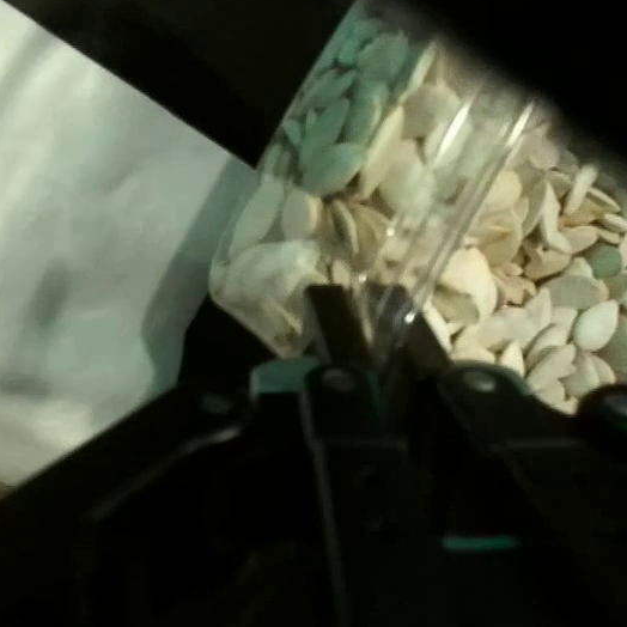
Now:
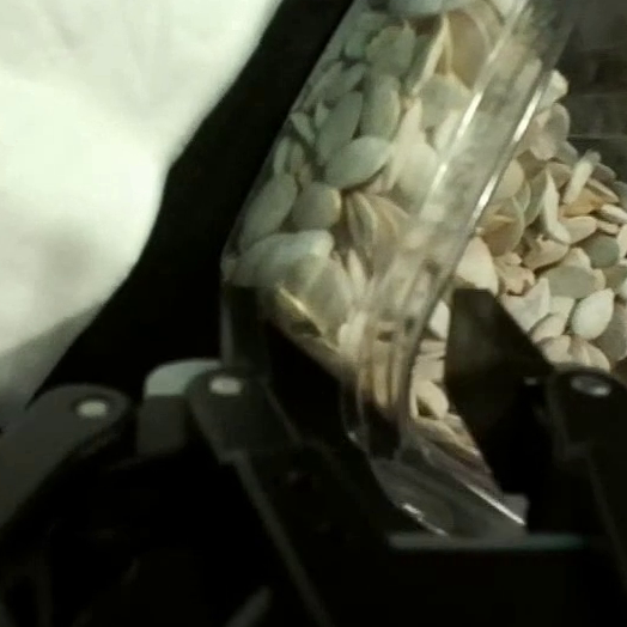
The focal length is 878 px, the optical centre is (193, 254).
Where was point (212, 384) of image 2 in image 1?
on the gripper
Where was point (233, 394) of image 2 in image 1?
on the gripper
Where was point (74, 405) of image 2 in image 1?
on the gripper
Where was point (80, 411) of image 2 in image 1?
on the gripper
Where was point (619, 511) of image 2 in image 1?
on the gripper
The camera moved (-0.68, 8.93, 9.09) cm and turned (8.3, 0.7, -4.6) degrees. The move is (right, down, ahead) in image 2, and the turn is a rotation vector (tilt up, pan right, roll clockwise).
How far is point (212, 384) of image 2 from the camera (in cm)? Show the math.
Match in image 1: it moves with the camera, so can't triangulate
Depth ≈ 12.7 cm
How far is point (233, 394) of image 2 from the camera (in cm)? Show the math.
Match in image 1: it moves with the camera, so can't triangulate
Depth ≈ 12.4 cm
